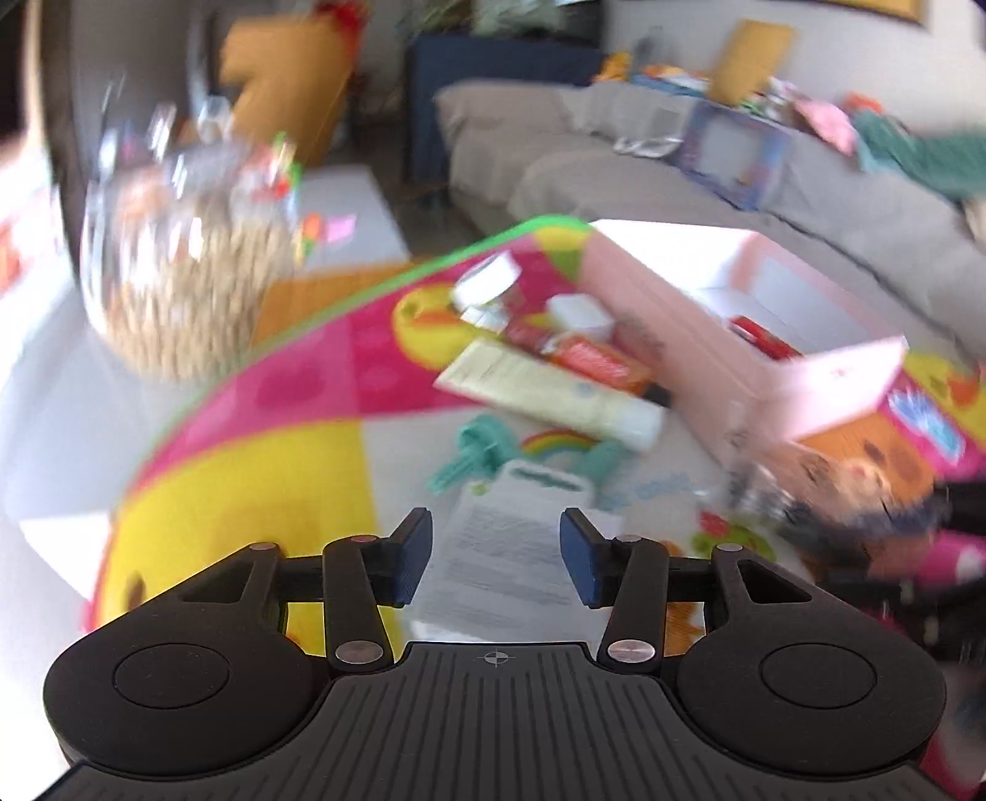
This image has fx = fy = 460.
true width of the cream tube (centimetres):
3.2
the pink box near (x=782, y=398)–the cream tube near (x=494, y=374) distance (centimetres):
16.7
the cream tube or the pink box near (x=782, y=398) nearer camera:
pink box
